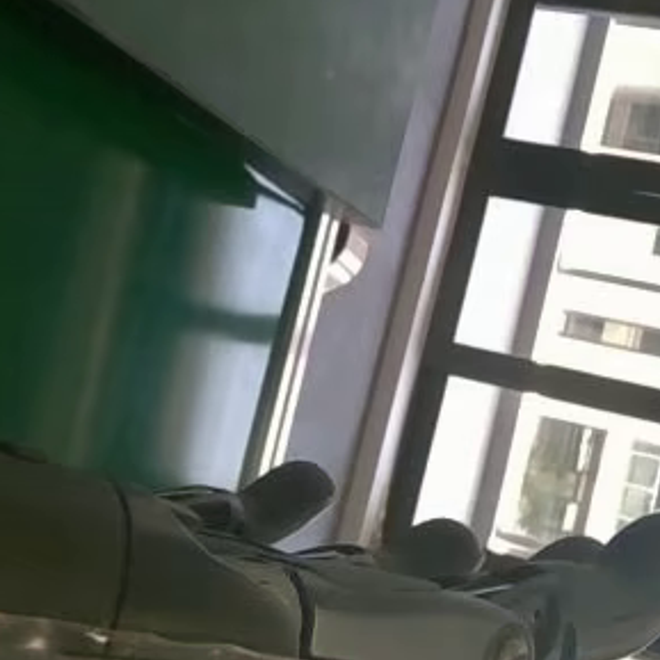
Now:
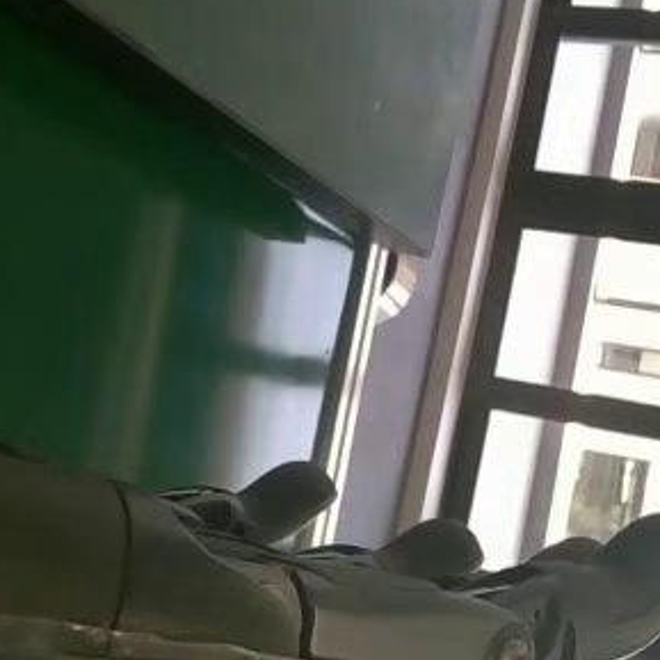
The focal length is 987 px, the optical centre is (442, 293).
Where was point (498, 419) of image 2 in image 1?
[456, 384]
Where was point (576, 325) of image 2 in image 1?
[539, 294]
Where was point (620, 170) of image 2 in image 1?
[590, 141]
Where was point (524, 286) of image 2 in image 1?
[488, 253]
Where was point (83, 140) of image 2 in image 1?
[21, 101]
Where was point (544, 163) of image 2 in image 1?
[513, 131]
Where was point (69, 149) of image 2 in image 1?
[6, 110]
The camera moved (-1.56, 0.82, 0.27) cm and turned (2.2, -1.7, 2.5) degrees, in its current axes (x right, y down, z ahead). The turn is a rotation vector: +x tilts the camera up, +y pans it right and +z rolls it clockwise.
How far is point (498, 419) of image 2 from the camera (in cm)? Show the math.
Match in image 1: (456, 384)
Lens distortion: small
With the camera's turn undone = (456, 384) rotated by (-2.2, 1.7, -2.5) degrees = (490, 421)
Disparity in x = 490 - 498 = -8 px, too small to triangulate
Depth ≈ 248.9 cm
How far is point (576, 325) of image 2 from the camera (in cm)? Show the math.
Match in image 1: (539, 294)
Lens distortion: small
With the camera's turn undone = (539, 294) rotated by (-2.2, 1.7, -2.5) degrees = (570, 327)
Disparity in x = 570 - 576 = -6 px, too small to triangulate
Depth ≈ 246.5 cm
